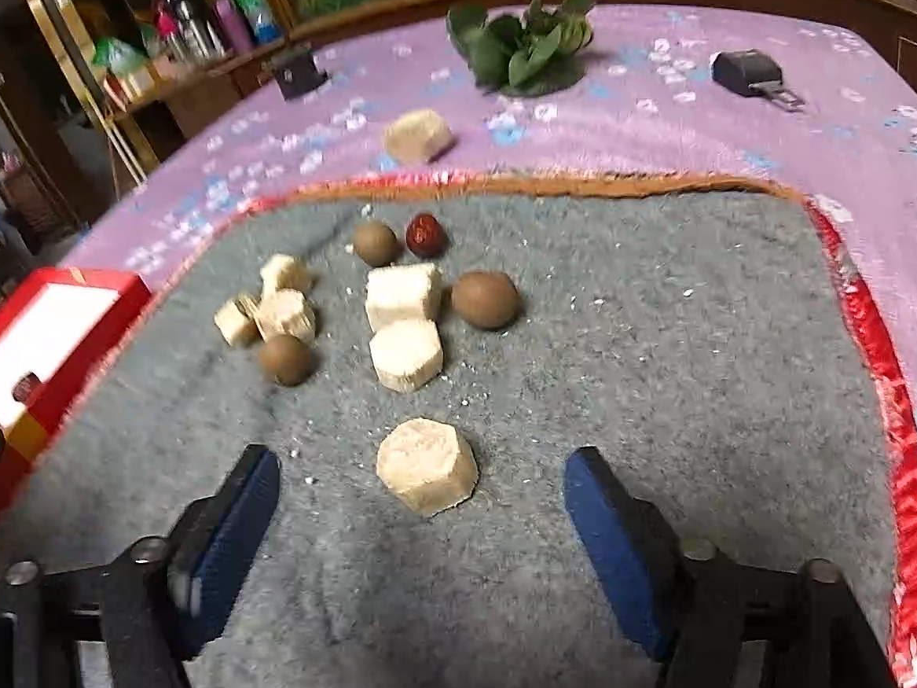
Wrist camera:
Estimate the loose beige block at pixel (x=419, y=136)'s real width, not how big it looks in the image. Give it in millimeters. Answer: 47 millimeters
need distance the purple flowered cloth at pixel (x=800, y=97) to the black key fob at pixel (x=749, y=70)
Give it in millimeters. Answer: 47 millimeters
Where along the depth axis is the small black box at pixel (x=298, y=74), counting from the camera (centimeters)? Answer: 55.8 centimeters
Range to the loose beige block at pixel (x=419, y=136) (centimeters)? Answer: 31.0 centimeters
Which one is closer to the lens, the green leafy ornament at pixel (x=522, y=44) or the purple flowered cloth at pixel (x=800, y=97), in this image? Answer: the purple flowered cloth
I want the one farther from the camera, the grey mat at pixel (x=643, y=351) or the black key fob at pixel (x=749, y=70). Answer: the black key fob
